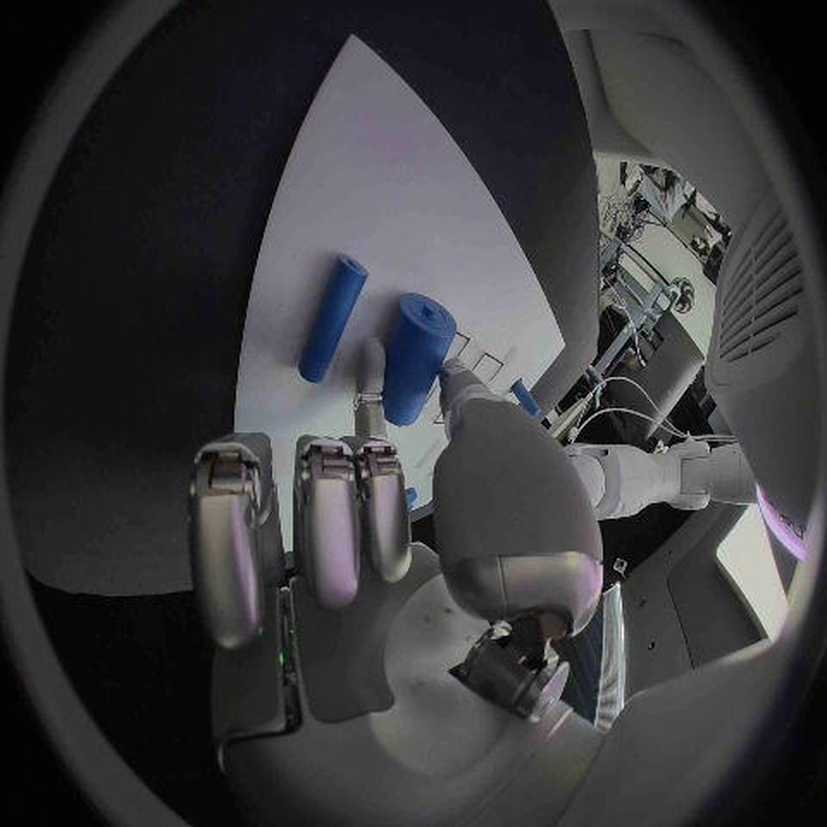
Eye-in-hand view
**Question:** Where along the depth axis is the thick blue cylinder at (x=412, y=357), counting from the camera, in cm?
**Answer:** 11.5cm

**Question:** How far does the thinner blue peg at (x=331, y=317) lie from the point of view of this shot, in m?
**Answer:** 0.093m

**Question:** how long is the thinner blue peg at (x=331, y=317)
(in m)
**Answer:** 0.050m

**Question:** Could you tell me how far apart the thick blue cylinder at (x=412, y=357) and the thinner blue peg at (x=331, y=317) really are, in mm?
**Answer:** 43mm

